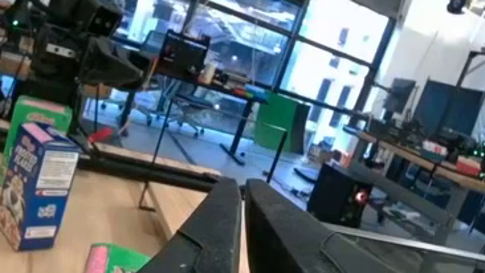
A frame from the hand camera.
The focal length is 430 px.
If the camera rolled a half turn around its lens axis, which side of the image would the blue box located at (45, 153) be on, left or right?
right
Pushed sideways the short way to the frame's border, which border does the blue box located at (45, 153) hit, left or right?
left
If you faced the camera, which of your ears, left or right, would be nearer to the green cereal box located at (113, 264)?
right
